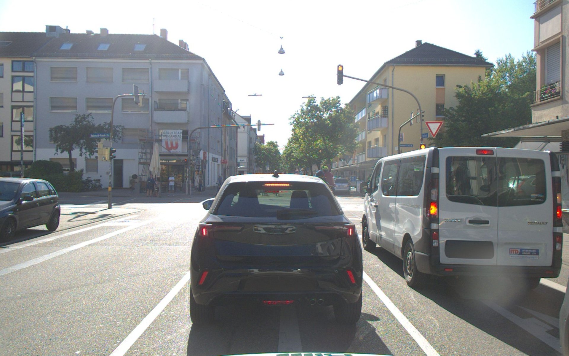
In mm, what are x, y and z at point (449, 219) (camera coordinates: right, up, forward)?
(2085, -555, 6237)

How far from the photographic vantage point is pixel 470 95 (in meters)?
41.5

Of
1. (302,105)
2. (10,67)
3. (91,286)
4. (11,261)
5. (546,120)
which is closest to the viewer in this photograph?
(91,286)

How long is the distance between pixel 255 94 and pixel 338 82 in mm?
25459

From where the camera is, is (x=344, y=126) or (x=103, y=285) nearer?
(x=103, y=285)

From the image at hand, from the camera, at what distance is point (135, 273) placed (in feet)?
25.1

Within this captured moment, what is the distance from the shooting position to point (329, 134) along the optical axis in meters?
52.7

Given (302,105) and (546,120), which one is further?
(302,105)

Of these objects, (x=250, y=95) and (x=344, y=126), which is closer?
(x=250, y=95)

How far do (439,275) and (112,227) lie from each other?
11.1 metres

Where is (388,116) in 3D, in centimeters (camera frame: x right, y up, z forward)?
(986, 553, 4743)

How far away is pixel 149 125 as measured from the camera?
4665cm

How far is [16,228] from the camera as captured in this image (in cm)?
1160

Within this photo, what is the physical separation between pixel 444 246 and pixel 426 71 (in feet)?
144

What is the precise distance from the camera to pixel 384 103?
4945 cm

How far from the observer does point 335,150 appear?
5721 cm

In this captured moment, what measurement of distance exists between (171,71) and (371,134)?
23.8m

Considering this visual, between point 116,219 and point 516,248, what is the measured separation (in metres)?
14.7

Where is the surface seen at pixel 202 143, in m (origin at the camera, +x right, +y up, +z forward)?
(-8.64, 3.01, 47.59)

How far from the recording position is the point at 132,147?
46.6 metres

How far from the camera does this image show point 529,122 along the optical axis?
14.3 metres

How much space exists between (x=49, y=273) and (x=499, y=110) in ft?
123

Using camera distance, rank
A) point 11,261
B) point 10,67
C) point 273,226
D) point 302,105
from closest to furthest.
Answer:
point 273,226 → point 11,261 → point 10,67 → point 302,105
